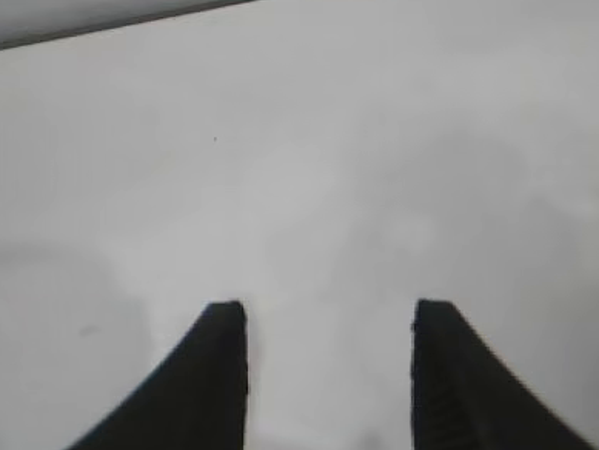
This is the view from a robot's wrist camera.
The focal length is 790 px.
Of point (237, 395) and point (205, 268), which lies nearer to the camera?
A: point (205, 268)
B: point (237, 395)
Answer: B
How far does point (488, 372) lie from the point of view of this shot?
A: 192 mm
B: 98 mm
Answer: B
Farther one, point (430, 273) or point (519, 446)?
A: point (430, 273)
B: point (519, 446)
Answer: A
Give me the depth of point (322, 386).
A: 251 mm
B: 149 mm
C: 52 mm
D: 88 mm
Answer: A
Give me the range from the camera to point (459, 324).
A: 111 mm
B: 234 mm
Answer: A
